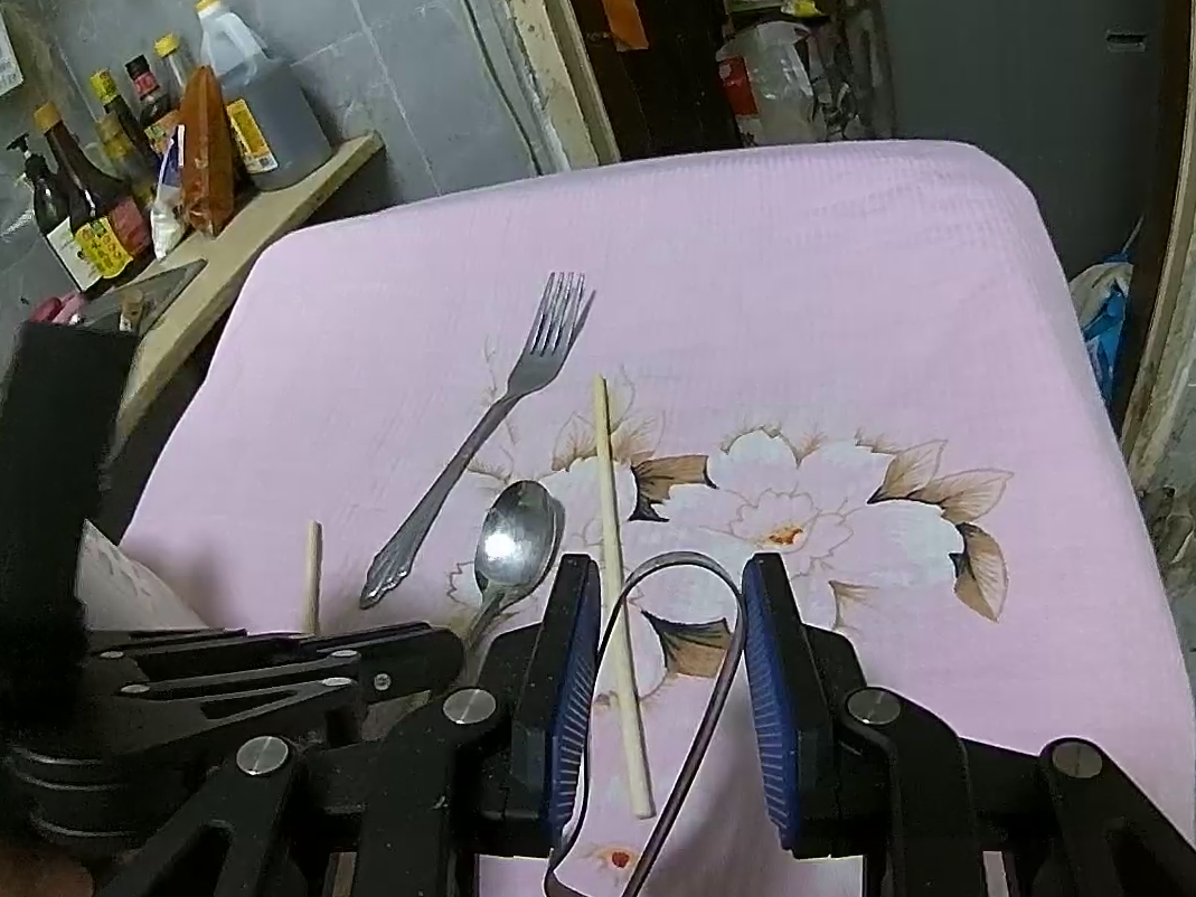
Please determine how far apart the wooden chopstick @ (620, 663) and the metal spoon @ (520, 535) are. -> Roughly 70 mm.
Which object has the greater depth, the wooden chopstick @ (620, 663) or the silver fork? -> The silver fork.
